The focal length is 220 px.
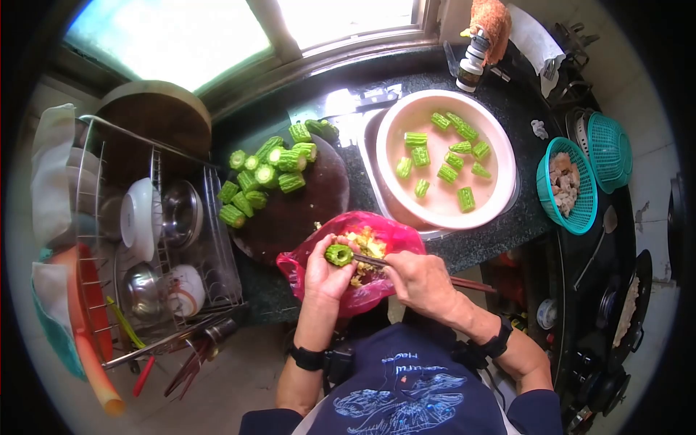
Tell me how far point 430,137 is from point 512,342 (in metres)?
0.536

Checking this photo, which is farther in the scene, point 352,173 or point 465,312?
point 352,173

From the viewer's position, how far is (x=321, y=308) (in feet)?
1.047

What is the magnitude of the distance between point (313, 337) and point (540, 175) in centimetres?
60.8

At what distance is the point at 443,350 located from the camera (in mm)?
305

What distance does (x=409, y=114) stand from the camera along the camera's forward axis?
52.0 cm

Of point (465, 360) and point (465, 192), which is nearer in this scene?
point (465, 360)

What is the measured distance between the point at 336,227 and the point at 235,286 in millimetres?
289

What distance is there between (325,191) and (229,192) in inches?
8.89

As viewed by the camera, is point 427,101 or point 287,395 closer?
point 287,395

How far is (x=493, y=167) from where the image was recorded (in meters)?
0.496

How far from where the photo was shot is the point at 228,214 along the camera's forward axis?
1.469 feet

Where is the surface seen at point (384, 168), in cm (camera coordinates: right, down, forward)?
(8.6, -13.9, 48.8)

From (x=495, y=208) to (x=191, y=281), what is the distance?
2.501 ft

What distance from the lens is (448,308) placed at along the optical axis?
0.265 meters

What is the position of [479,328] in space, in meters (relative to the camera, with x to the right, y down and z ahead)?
(0.183, 0.137, 0.246)

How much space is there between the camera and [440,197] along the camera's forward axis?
1.833 feet

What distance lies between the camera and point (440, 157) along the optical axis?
557mm

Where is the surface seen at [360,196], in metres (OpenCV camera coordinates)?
(0.031, -0.073, 0.492)

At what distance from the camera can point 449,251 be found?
465 millimetres

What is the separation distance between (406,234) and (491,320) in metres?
0.231
